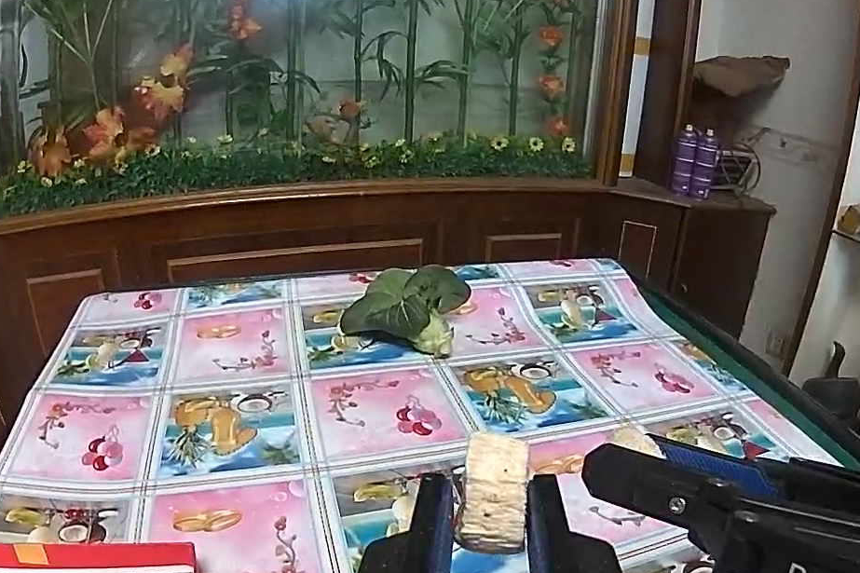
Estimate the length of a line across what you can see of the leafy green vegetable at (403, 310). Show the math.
Actual size ≈ 8.5 cm
Endpoints: (396, 344), (414, 268)
Size in pixels = sqrt((414 - 396)^2 + (344 - 268)^2) = 78 px
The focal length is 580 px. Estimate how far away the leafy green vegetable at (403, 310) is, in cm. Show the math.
Depth = focal length * actual size / size in pixels = 580 * 8.5 / 78 = 63.2 cm
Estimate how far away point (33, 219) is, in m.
1.051
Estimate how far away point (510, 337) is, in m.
0.676
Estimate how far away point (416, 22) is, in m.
1.324
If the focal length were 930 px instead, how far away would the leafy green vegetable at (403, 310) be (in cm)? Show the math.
Depth = focal length * actual size / size in pixels = 930 * 8.5 / 78 = 101.3 cm
